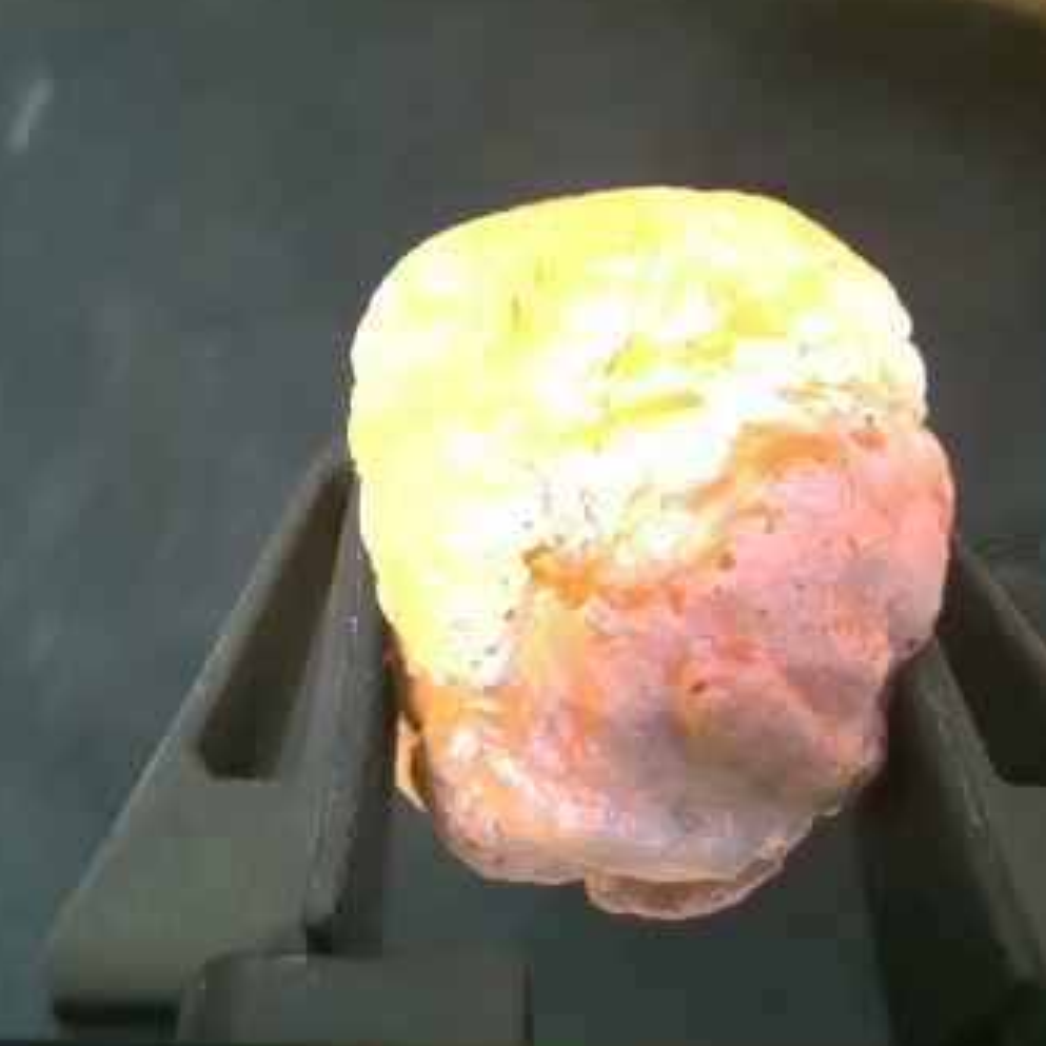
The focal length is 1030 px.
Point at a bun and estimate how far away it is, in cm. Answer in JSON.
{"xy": [649, 497], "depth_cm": 7.5}
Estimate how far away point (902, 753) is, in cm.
8.2
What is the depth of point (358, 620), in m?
0.090
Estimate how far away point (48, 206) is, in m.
0.184
